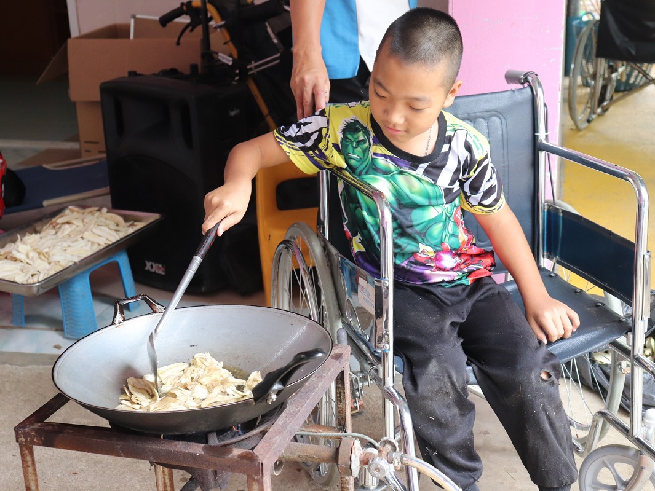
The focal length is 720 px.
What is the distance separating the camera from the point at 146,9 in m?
5.20

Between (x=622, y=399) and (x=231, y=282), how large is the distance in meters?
1.38

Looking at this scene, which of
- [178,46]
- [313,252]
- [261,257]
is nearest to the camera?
[313,252]

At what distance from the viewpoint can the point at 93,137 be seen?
4297 mm

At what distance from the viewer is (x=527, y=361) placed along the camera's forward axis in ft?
4.44

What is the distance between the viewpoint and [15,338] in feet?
8.08

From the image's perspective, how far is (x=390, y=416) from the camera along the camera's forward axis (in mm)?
1364

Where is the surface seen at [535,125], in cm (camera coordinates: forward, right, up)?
(177, 51, 30)

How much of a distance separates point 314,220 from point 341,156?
2.74 ft

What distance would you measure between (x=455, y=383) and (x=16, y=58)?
7.57 meters

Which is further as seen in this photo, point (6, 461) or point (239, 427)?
point (6, 461)

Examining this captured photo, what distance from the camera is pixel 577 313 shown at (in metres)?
1.54

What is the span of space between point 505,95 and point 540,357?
69 cm

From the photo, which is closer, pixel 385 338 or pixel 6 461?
pixel 385 338

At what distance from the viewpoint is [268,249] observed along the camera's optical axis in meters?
2.31

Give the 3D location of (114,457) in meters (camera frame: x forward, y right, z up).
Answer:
(1.88, -0.56, -0.55)

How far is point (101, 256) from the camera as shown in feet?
7.74

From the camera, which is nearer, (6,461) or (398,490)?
(398,490)

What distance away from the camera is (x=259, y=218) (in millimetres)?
2301

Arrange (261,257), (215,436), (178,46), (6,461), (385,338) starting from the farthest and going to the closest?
(178,46), (261,257), (6,461), (385,338), (215,436)

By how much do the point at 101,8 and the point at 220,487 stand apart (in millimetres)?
4839

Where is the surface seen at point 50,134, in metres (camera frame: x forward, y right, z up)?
(5.17, -1.98, 0.79)

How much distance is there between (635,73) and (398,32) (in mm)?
4789
